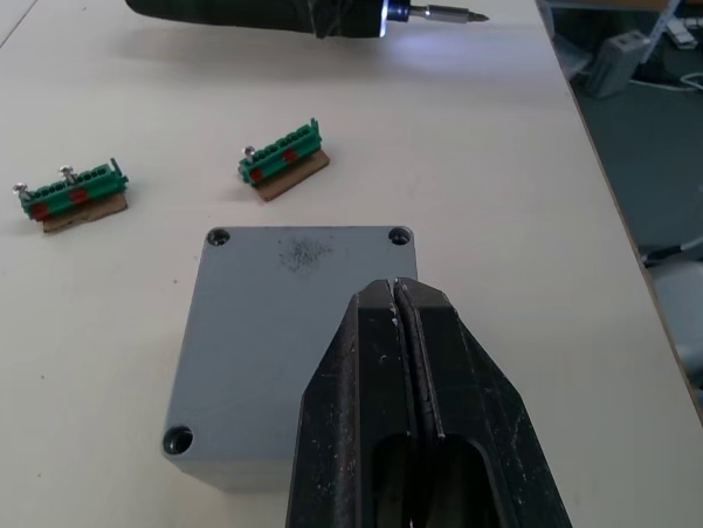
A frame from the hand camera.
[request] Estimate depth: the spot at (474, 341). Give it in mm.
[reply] It's roughly 72 mm from the lens.
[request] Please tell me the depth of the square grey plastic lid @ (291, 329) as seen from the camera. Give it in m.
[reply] Approximately 0.14 m.
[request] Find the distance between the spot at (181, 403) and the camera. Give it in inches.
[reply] Maybe 5 in.
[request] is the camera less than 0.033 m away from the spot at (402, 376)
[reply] no
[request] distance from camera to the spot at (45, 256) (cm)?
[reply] Looks like 22 cm.
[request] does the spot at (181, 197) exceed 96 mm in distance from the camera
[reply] yes
